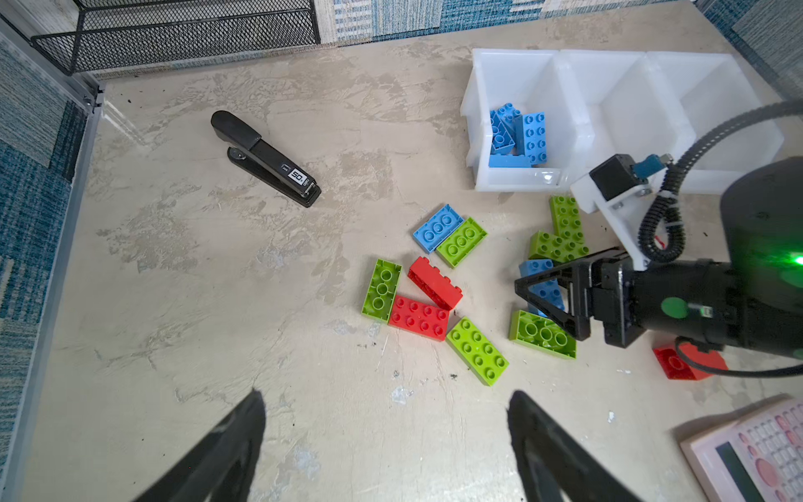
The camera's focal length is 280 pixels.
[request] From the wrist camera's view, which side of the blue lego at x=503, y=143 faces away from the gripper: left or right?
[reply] right
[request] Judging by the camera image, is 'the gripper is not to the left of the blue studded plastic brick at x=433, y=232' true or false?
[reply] false
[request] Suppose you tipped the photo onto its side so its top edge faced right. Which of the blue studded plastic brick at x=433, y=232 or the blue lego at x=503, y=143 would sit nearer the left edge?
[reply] the blue studded plastic brick
